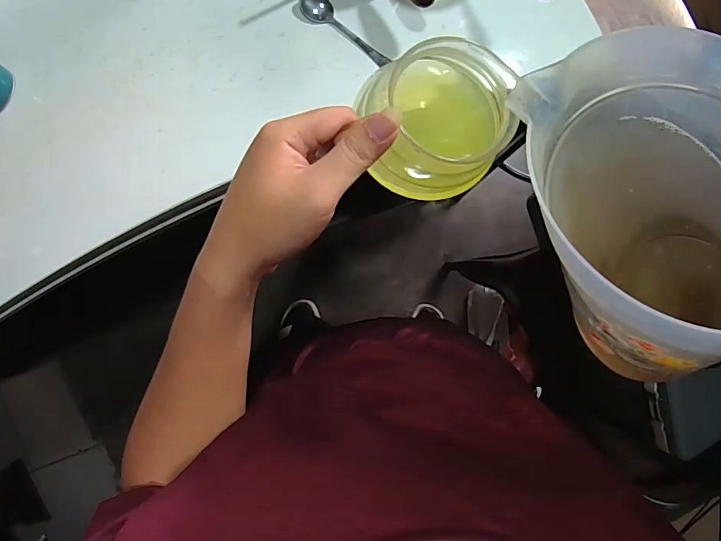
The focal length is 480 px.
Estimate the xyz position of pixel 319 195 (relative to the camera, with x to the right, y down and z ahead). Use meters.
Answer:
(-0.021, -0.039, 0.245)

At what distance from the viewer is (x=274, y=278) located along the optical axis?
143.6cm

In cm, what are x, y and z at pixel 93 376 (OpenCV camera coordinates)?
(-96.1, 35.0, 148.0)

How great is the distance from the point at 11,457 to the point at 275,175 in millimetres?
1773

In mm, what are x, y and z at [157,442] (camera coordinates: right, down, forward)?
(-139, 112, 286)

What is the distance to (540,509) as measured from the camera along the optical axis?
21.1 cm

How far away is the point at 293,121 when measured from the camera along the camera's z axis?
0.252 meters

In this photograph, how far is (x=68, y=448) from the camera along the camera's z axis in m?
1.440

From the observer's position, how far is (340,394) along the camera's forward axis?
31.4 centimetres

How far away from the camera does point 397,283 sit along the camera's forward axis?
1440 mm

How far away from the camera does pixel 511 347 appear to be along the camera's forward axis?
1168mm

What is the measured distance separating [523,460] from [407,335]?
0.188 meters

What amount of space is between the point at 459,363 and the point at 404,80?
9.57 inches

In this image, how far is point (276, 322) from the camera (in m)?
1.400

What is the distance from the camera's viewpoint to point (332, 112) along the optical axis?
25.7 centimetres
